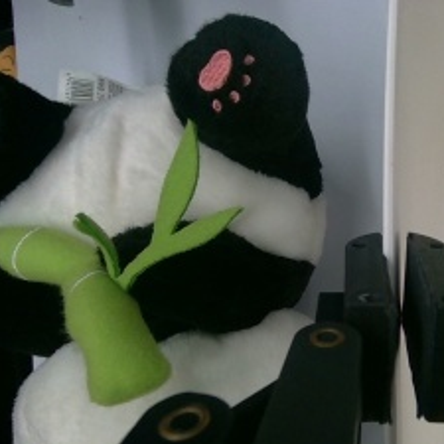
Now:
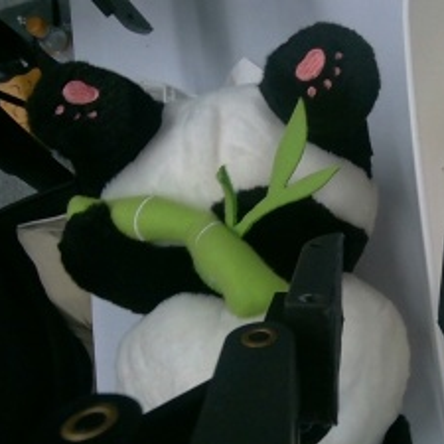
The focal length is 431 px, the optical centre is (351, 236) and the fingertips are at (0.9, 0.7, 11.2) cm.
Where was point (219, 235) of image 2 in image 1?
[93, 292]
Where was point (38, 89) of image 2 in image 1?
out of view
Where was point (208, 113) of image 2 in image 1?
[107, 125]
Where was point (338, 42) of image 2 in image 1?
[249, 42]
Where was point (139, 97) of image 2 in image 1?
[24, 104]
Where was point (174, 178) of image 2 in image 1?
[66, 206]
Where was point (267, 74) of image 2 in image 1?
[170, 79]
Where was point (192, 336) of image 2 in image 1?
[71, 406]
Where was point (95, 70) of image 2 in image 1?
out of view
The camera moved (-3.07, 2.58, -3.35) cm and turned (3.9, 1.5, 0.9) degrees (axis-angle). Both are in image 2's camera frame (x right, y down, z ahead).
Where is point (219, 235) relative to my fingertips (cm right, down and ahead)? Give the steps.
Match in image 1: (93, 292)
Lens distortion: small
Without the rotation = (93, 292) rotated by (-3.9, -1.5, -0.9) degrees = (75, 328)
Shift in x = 75 - 219 = -144 px
Pixels from centre = 75 - 351 = -276 px
Depth = (focal length * move right - pixels from centre * move ahead) / shift = (431 * (-3.07) - (-276) * (-3.35)) / (-144) = (-1323.17 - 924.6) / (-144) = -2247.77 / (-144) = 15.6 cm
Right of the camera = (x - centre x) * depth / focal length = (219 - 351) * 15.6 / 431 = -4.8 cm
Down from the camera = (y - centre y) * depth / focal length = (235 - 236) * 15.6 / 431 = 0.0 cm
From the fingertips = (right, down, depth) - fingertips = (-4.8, 0.0, 15.6) - (0.9, 0.7, 11.2) = (-5.7, -0.7, 4.4) cm
Between the fingers? no
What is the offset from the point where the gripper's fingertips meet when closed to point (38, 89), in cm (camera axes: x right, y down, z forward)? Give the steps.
Match in image 1: out of view, so can't triangulate
Depth: about 17.6 cm
Right of the camera: about -12.9 cm
Down from the camera: about -6.1 cm
From the fingertips = (right, down, depth) - fingertips = (-12.9, -6.1, 17.6) - (0.9, 0.7, 11.2) = (-13.8, -6.8, 6.4) cm
Between the fingers? no
